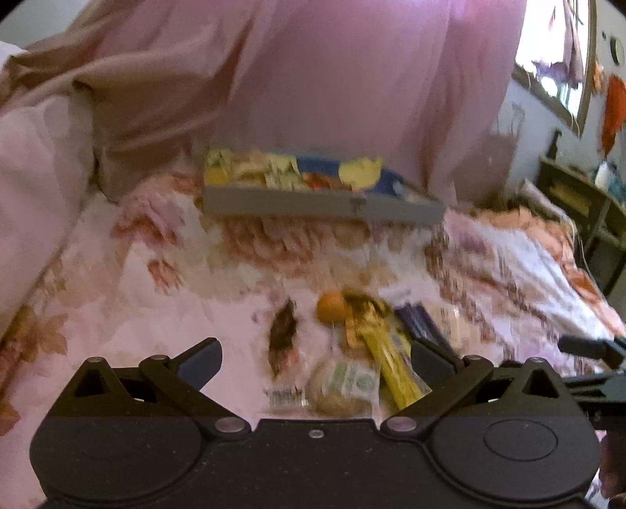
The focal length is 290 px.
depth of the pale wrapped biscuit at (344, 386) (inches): 9
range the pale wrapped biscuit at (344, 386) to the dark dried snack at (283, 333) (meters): 0.08
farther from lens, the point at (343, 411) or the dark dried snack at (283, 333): dark dried snack at (283, 333)
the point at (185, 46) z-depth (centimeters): 31
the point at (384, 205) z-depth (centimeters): 36
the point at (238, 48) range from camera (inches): 15
